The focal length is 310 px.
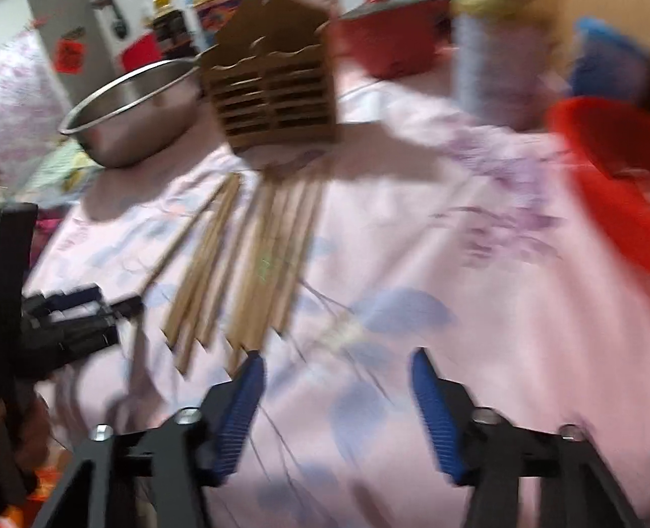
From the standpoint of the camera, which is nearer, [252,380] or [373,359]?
[252,380]

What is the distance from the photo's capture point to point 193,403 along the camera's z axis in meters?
0.183

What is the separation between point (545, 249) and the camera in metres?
0.204

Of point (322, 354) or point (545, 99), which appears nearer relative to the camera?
point (322, 354)

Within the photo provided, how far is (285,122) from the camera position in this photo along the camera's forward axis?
0.329 m

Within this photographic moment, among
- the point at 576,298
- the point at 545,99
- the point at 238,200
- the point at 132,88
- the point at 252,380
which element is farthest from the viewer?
the point at 132,88

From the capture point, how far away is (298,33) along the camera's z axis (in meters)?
0.281

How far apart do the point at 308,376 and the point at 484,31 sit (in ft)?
1.295

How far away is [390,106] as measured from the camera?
1.269 ft

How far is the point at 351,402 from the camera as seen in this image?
0.558ft

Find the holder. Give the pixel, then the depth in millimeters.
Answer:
(273, 86), 293 millimeters

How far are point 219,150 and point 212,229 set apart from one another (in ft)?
0.507

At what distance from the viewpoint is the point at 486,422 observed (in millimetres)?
68

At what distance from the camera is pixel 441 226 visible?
24.3cm

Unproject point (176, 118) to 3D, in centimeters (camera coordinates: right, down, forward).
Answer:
(-23.3, -22.8, 40.7)

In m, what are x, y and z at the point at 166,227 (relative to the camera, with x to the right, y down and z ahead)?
(-0.171, -0.040, 0.302)

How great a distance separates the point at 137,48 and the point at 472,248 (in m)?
3.217

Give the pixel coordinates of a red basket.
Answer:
[641, 182]

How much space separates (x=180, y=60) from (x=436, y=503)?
0.704m

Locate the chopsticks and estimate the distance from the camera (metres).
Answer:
(258, 257), 0.253 metres
